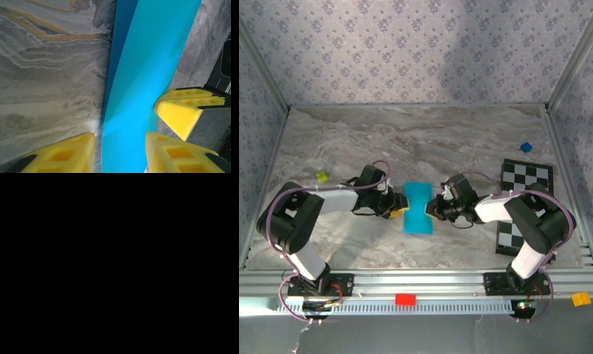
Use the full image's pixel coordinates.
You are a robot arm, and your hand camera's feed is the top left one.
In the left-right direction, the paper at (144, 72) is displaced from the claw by 1.9 centimetres right.
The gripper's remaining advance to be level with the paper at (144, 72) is 3.1 centimetres.
